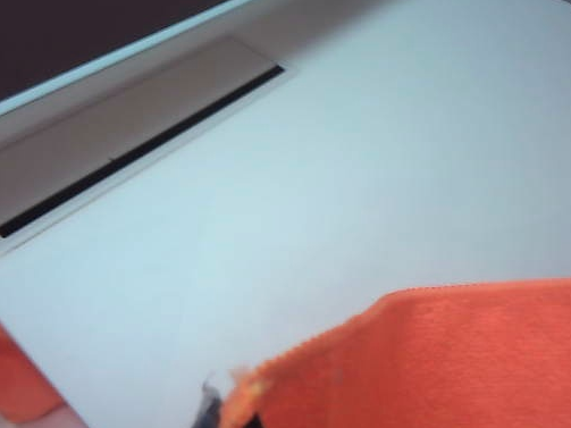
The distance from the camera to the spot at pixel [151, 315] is 0.389 meters.
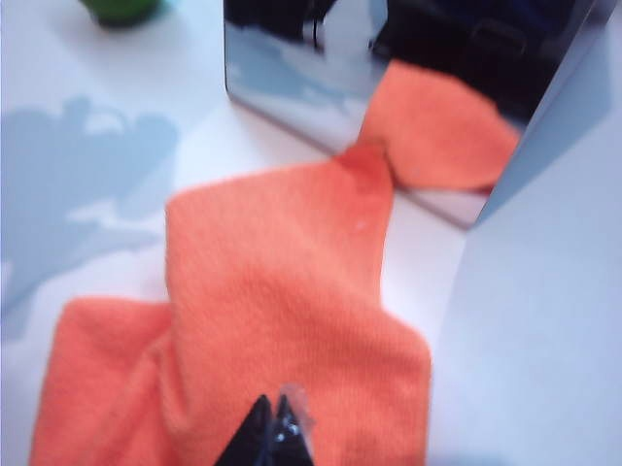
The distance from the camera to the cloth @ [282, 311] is 0.193 meters.
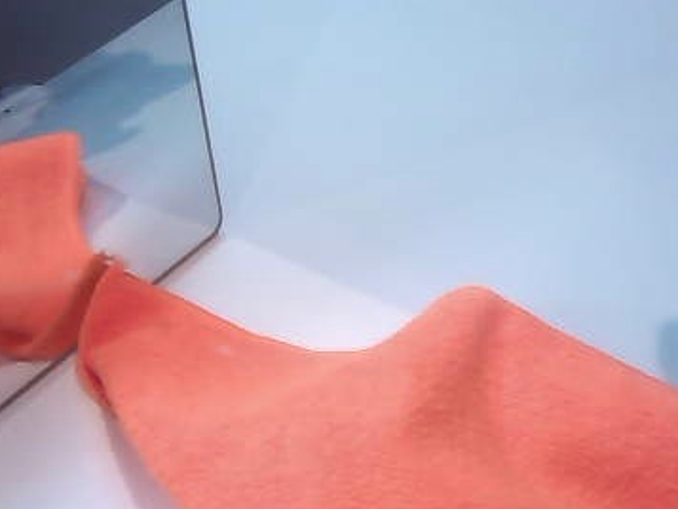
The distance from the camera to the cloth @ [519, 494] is 0.241 meters.
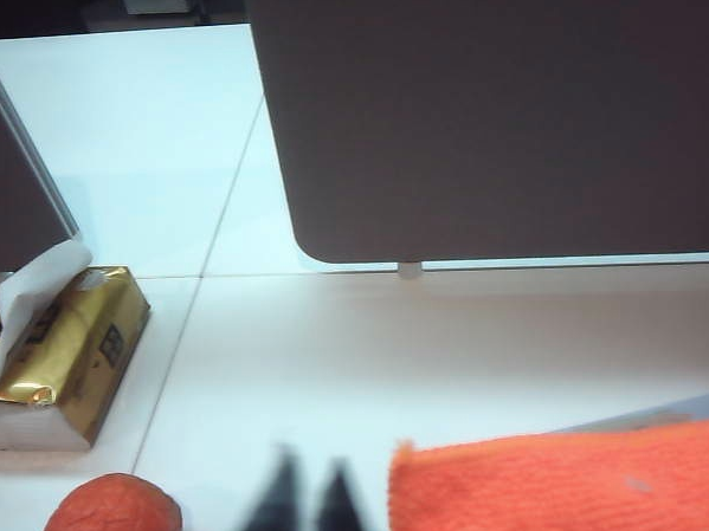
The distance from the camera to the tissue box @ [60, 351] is 0.386 meters.
